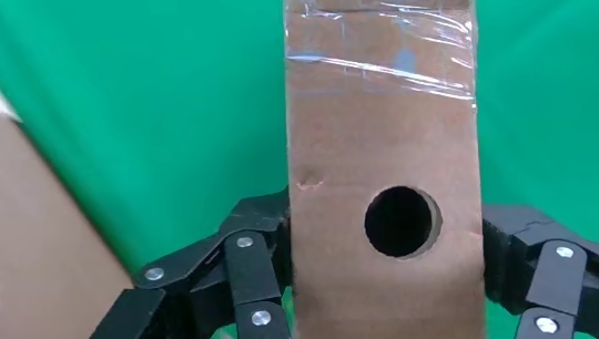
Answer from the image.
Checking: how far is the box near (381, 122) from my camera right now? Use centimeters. 13 cm
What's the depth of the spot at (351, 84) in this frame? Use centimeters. 13 cm
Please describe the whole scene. A black gripper with jointed fingers holds a brown cardboard piece that has a round hole in it and shiny clear tape near the top. The background is bright green, and another brown surface shows at the left edge.
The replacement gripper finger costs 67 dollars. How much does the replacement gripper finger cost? 67 dollars
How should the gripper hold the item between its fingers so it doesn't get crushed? Squeeze gently from both sides.
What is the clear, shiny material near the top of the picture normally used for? Sticking or sealing things together.
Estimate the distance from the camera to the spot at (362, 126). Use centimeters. 13 cm
